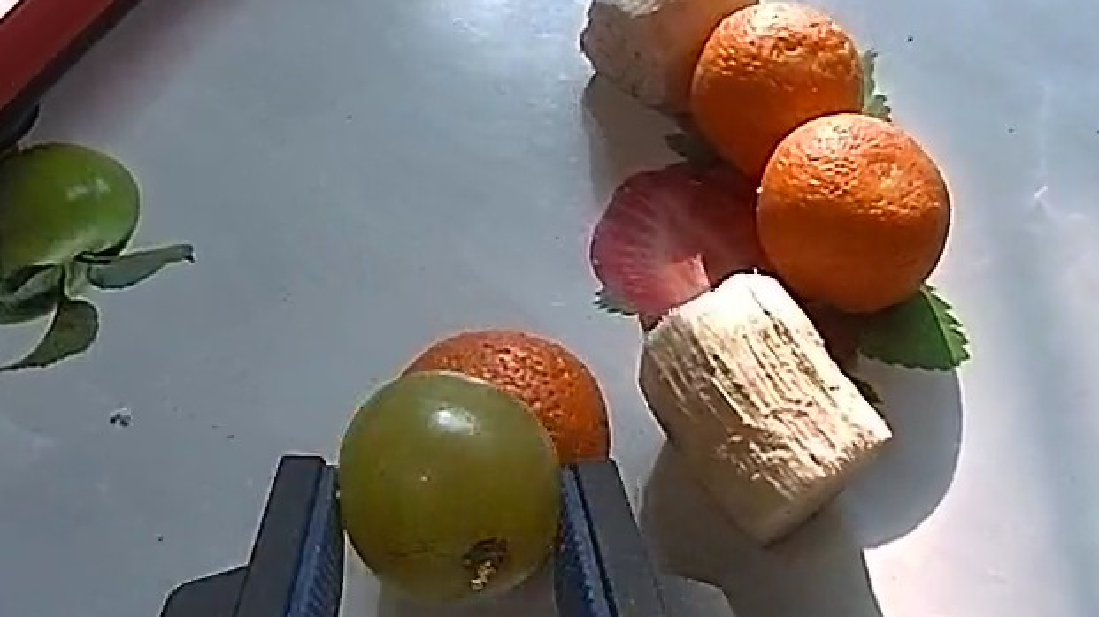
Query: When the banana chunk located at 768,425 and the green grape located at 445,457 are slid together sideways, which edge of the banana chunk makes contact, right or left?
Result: Left
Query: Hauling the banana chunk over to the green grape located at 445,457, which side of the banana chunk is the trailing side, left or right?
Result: Right
